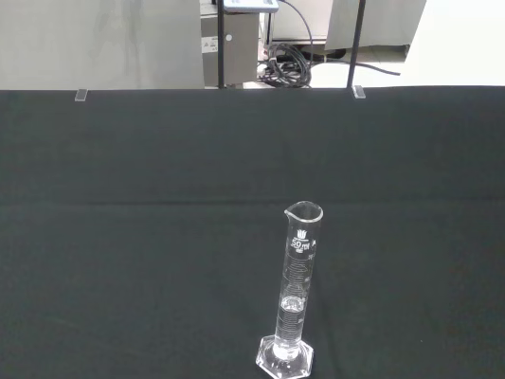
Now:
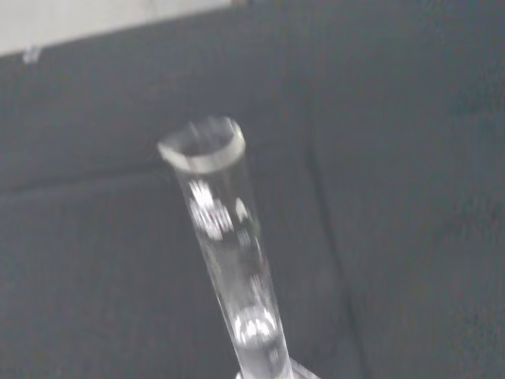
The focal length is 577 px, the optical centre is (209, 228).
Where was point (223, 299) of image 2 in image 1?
[285, 285]
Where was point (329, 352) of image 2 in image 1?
[312, 330]
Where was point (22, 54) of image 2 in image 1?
[74, 94]
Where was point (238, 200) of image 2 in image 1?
[314, 238]
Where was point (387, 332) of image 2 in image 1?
[344, 323]
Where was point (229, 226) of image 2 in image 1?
[307, 249]
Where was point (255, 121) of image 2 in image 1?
[261, 183]
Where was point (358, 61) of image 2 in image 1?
[330, 154]
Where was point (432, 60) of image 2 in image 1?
[377, 164]
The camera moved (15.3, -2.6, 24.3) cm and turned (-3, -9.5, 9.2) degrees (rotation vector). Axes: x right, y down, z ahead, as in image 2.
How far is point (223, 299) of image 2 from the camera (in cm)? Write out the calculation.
In image 1: (285, 285)
Lens distortion: small
Without the rotation = (285, 285) rotated by (3, 9.5, -9.2) degrees = (391, 235)
Shift in x = 391 − 223 = 168 px
Pixels from centre = 391 − 209 = 182 px
Depth = (focal length × move right − pixels from centre × move ahead) ÷ shift = (577 × 15.3 − 182 × 24.3) ÷ 168 = (8828.1 − 4422.6) ÷ 168 = 4405.5 ÷ 168 = 26.2 cm
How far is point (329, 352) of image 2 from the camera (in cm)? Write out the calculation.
In image 1: (312, 330)
Lens distortion: small
Without the rotation = (312, 330) rotated by (3, 9.5, -9.2) degrees = (427, 277)
Shift in x = 427 − 329 = 98 px
Pixels from centre = 427 − 209 = 218 px
Depth = (focal length × move right − pixels from centre × move ahead) ÷ shift = (577 × 15.3 − 218 × 24.3) ÷ 98 = (8828.1 − 5297.4) ÷ 98 = 3530.7 ÷ 98 = 36.0 cm
